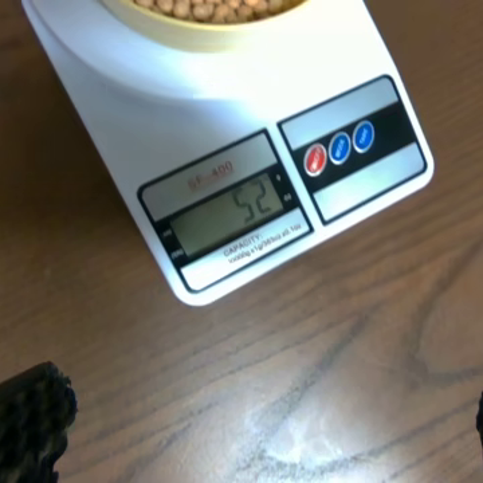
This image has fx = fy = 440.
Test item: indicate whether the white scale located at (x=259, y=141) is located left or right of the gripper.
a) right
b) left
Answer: b
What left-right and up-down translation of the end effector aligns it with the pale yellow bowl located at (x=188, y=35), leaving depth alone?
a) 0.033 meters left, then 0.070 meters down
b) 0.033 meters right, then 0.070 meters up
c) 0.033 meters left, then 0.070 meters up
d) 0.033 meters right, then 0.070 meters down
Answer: c
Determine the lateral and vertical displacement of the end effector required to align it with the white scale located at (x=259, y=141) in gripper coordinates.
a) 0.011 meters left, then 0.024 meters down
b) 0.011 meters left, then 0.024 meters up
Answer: b
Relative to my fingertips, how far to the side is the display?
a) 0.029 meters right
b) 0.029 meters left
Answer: b
